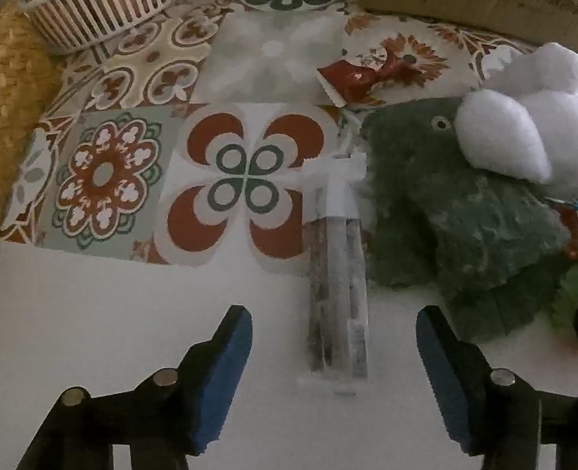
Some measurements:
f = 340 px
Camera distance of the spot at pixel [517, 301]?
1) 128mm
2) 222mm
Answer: 1)
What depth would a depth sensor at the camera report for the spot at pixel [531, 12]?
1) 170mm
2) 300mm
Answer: 1)
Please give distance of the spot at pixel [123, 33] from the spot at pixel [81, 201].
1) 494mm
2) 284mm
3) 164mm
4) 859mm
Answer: 3)
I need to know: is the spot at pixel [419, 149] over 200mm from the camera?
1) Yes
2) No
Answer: 2)
